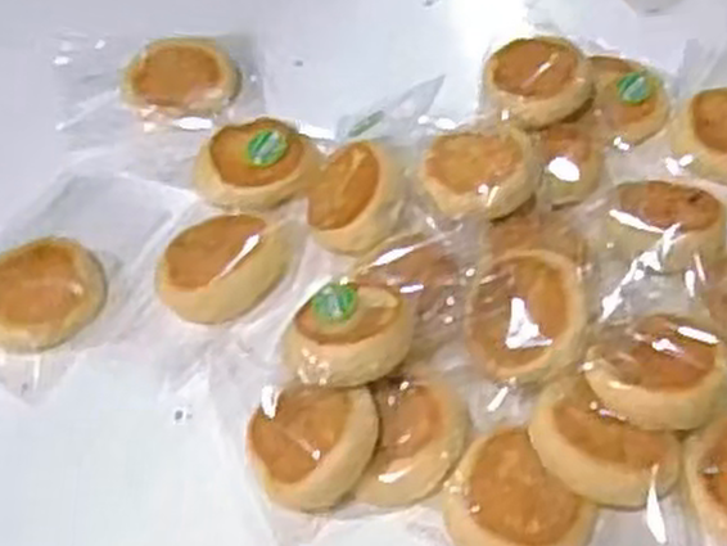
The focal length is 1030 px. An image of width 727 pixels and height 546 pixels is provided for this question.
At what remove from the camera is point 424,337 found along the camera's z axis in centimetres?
76.2

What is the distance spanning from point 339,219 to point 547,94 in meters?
0.201

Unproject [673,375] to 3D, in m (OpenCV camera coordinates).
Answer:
(0.209, 0.070, 0.687)

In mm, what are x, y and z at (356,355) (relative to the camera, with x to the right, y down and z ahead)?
(-4, 54, 695)

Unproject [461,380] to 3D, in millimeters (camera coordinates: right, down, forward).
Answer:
(72, 77, 750)

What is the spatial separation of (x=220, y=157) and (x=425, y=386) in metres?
0.289

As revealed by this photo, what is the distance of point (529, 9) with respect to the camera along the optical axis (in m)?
0.989

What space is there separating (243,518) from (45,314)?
234 mm

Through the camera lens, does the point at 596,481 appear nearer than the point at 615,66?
Yes

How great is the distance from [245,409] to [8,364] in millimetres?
183

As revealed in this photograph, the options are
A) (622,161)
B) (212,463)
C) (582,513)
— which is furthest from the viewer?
(622,161)

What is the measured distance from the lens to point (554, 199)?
80.7cm

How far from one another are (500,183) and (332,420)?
0.220m

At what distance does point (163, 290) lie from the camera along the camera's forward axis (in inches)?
32.44

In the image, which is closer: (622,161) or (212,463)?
(212,463)

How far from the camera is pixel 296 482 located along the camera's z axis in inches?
27.77

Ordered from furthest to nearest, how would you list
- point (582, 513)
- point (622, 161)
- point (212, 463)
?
point (622, 161) → point (212, 463) → point (582, 513)

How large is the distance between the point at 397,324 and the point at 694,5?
1.650ft

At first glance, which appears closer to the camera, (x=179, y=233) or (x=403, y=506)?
(x=403, y=506)

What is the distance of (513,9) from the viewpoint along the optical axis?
0.988 m

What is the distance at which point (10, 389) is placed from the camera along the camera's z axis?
2.620 feet

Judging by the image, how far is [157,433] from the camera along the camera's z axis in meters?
0.771

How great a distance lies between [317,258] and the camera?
32.50 inches
